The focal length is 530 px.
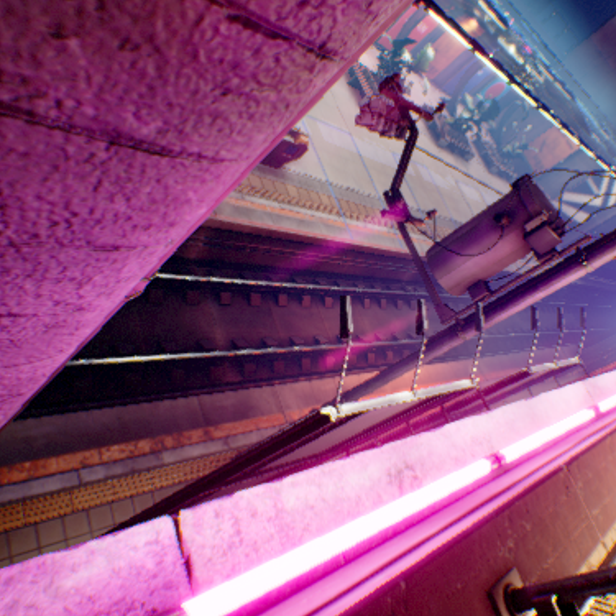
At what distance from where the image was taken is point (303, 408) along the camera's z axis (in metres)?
12.1

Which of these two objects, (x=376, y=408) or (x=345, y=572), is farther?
(x=376, y=408)

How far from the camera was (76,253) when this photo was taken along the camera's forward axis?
1495mm

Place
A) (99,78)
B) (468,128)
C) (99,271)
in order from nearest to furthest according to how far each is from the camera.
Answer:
(99,78) → (99,271) → (468,128)

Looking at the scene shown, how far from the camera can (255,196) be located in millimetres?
14970

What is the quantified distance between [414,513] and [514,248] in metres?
3.91

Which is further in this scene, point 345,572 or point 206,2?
point 345,572

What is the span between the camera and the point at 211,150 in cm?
131

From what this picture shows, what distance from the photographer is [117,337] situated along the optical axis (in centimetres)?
1143

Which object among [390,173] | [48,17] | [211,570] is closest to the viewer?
[48,17]

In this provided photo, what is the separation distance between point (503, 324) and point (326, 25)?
26817mm

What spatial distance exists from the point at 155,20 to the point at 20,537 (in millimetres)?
8314

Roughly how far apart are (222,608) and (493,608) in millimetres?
1162

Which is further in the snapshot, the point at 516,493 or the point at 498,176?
the point at 498,176

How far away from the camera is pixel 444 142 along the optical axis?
93.5ft

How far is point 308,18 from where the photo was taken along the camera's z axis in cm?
104

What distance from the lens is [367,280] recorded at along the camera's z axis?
19.6m

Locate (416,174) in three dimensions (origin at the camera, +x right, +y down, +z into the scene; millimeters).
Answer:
(5240, -6334, 24355)

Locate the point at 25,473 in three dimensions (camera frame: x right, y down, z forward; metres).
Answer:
(-3.96, 2.34, 7.98)

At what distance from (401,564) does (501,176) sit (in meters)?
36.7

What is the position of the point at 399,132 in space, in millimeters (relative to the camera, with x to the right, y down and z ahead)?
(1478, -2767, 8076)

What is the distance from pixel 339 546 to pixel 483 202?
30180mm

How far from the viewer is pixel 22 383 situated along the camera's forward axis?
7.33 feet
